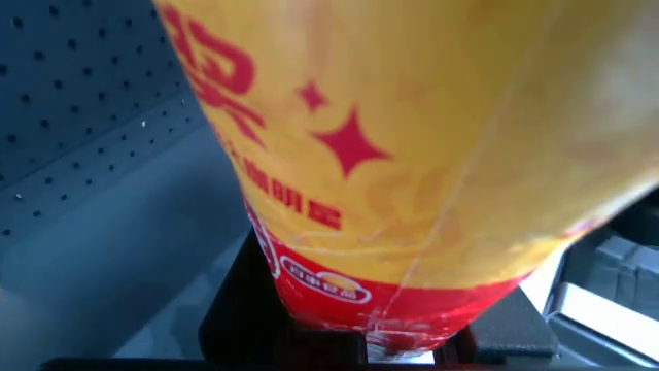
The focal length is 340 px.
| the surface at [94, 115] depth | 30.5 cm |
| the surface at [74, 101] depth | 28.7 cm |
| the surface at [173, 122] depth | 38.3 cm |
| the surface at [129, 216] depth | 34.4 cm |
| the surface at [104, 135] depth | 32.2 cm |
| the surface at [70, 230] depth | 32.1 cm |
